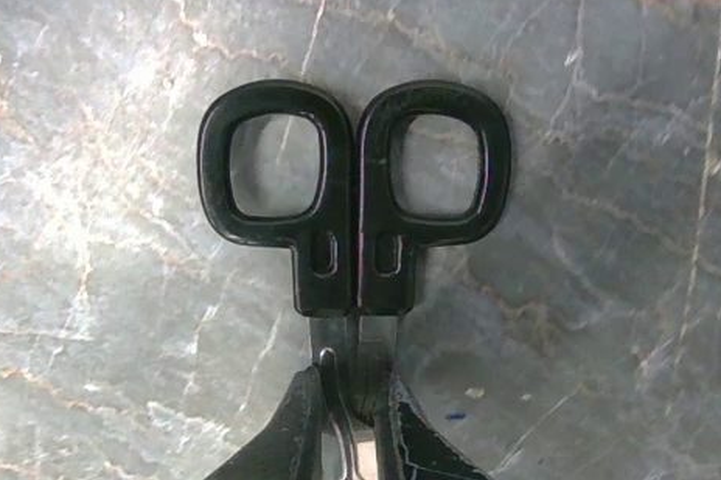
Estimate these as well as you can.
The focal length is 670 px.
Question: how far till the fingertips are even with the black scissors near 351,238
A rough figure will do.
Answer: To be level with the black scissors near 351,238, the gripper must still advance 2 cm.

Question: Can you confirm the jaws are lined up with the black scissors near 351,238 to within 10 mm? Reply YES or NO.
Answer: NO

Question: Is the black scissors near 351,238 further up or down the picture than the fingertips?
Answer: The black scissors near 351,238 is further up in the picture.

